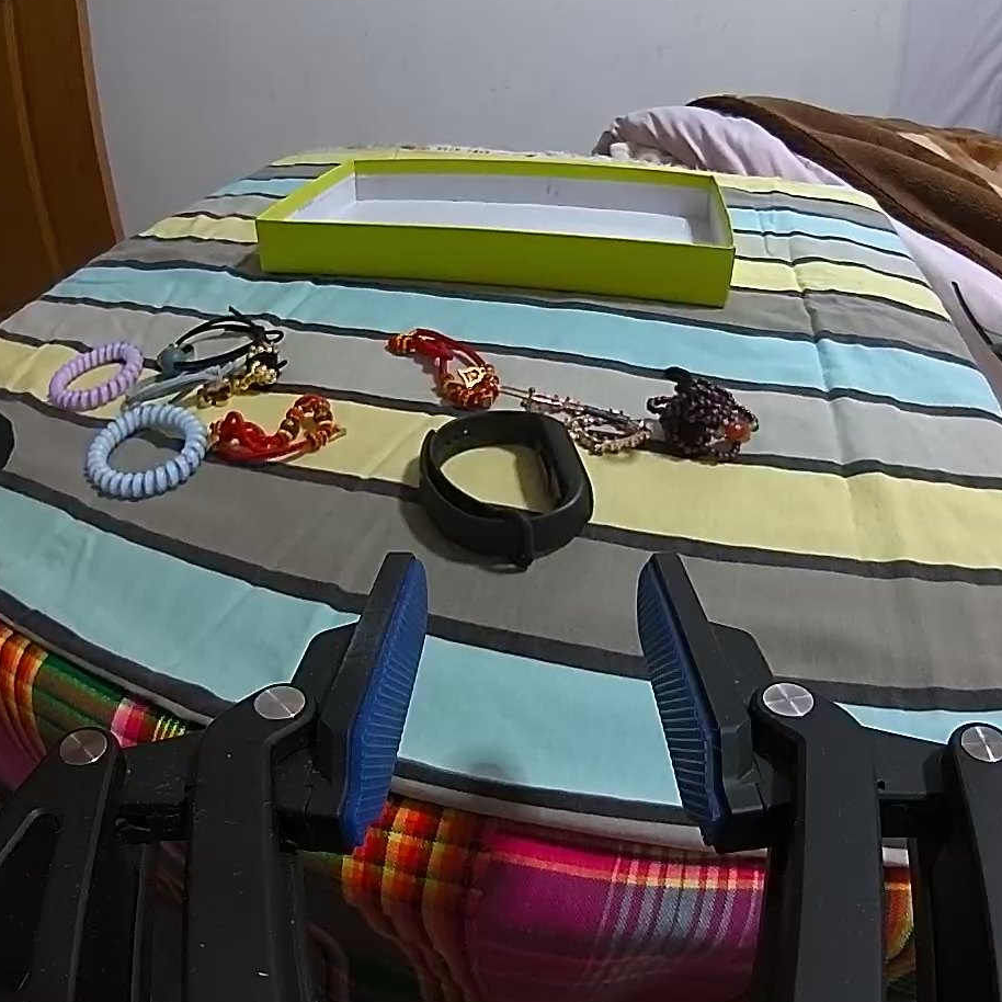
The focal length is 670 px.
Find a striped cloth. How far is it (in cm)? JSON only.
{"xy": [881, 541], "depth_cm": 20.8}
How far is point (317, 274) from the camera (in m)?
0.387
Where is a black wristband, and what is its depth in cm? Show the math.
Location: (498, 531)
Endpoints: (434, 521), (576, 450)
Apparent size = sqrt((576 - 434)^2 + (521 - 450)^2) = 159 px
Real size: about 5.2 cm
Distance from the camera = focal length * real size / apparent size = 670 * 5.2 / 159 = 21.9 cm
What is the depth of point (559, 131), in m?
1.493
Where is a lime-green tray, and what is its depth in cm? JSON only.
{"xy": [644, 253], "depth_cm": 34.2}
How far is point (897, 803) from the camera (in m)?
0.062
